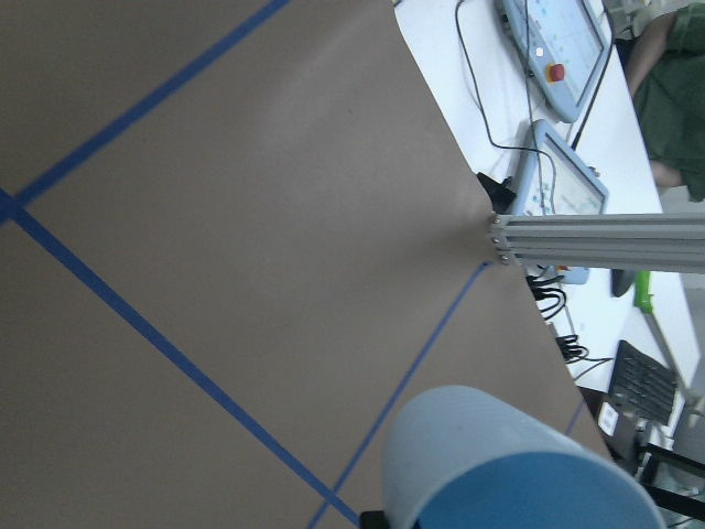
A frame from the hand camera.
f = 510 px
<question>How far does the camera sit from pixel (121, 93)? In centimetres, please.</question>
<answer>Maybe 37.5 cm.</answer>
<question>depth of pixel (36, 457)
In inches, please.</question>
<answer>Its depth is about 14.0 in.</answer>
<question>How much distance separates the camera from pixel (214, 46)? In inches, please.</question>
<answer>Somewhere near 16.6 in.</answer>
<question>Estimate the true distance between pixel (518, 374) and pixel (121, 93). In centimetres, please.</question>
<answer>It comes to 68.0 cm.</answer>
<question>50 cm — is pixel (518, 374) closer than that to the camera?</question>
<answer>no</answer>
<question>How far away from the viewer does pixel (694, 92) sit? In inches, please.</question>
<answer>Pixel (694, 92) sits about 54.5 in away.</answer>
